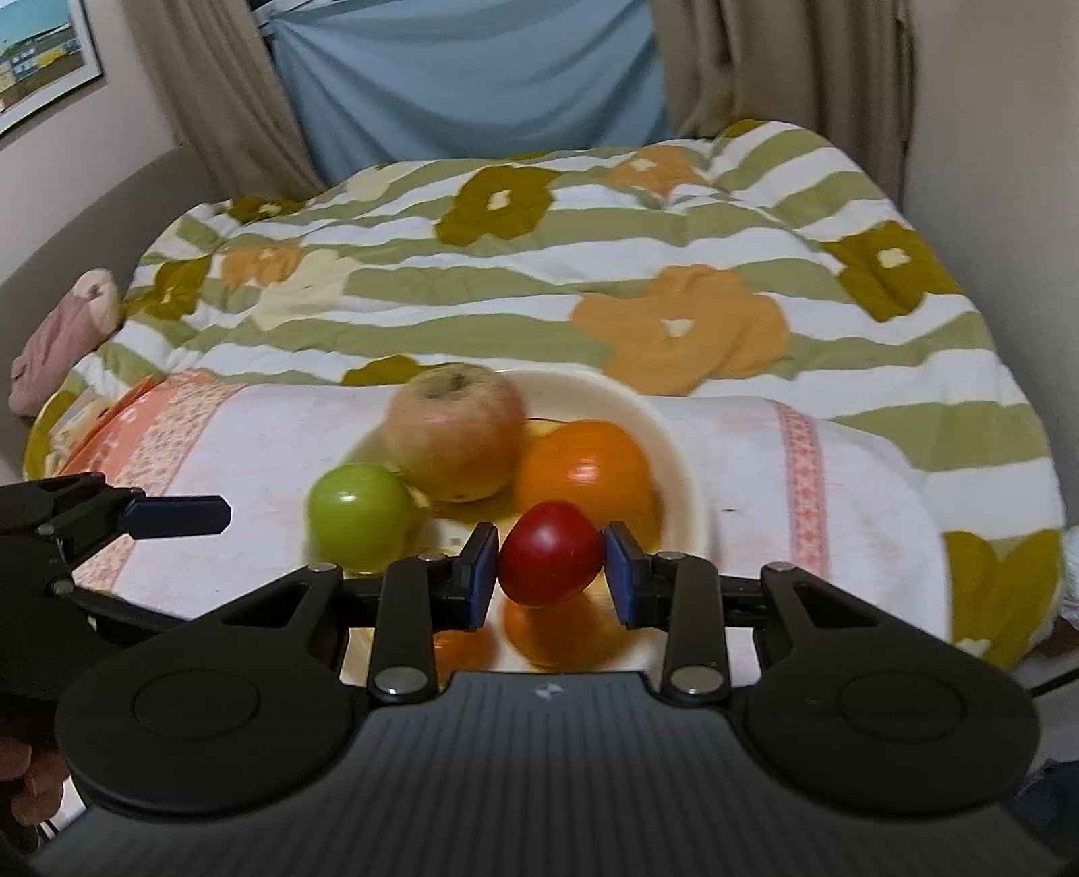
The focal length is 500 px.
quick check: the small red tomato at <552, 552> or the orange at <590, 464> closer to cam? I'd say the small red tomato.
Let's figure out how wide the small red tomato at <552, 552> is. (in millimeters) That'd be about 32 millimeters.
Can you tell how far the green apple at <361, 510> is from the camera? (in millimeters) 216 millimeters or so.
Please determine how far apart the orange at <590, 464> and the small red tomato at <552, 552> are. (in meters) Roughly 0.077 meters in a straight line.
